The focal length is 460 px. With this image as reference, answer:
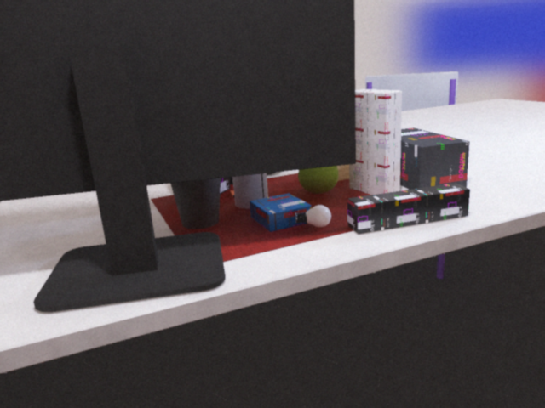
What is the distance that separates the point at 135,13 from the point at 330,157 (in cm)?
28.7

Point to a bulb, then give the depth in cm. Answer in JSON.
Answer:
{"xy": [315, 216], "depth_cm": 68.3}

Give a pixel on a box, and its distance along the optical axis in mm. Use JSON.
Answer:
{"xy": [407, 207], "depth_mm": 672}

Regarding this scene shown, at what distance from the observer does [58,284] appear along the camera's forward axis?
0.55 meters

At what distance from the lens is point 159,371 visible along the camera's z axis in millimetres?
1523

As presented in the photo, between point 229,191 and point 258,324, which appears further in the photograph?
point 258,324

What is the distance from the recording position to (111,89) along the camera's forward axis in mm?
499

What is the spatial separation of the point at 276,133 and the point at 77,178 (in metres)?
0.25

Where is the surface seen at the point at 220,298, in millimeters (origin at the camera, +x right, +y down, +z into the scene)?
(-60, 110, 530)

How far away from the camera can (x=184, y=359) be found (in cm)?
157.1

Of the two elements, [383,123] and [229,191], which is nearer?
[383,123]

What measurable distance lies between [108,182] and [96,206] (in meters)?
0.39

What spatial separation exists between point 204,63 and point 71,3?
6.01 inches

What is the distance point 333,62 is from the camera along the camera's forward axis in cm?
55.8

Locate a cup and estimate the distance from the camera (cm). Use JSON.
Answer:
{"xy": [197, 202], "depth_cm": 70.7}

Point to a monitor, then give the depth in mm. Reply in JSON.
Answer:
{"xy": [164, 120], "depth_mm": 544}

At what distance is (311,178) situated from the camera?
830 millimetres

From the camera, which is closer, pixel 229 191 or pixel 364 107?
pixel 364 107

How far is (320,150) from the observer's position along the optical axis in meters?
0.59

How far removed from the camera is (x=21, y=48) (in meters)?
0.49

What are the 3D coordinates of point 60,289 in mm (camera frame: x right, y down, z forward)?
(-249, 101, 538)
